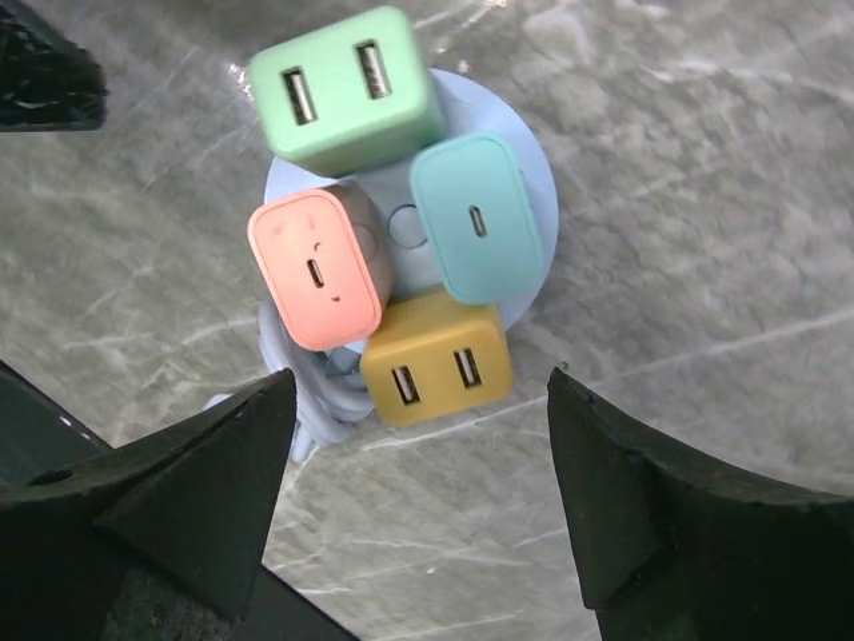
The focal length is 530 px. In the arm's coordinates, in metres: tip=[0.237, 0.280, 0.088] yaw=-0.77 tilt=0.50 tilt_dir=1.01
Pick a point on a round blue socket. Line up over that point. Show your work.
Round blue socket: pixel (407, 227)
Going straight down, the gripper lands at: (418, 382)
Error right in the image ≈ -0.008 m
Error up in the image ≈ 0.037 m
Image right, in the arm's axes = (cos(yaw), sin(yaw)) = (cos(-0.77), sin(-0.77)) = (0.718, -0.696)
Image up, in the arm's axes = (-sin(yaw), cos(yaw)) = (0.696, 0.718)
Move = error right × image right + error up × image up = -0.008 × (0.718, -0.696) + 0.037 × (0.696, 0.718) = (0.020, 0.032) m
Target = tip + move = (0.237, 0.280) + (0.020, 0.032) = (0.257, 0.312) m
Length of the move = √(0.020² + 0.032²) = 0.038 m
Lined up already (within 0.02 m)? 0.038 ≥ 0.02, so no
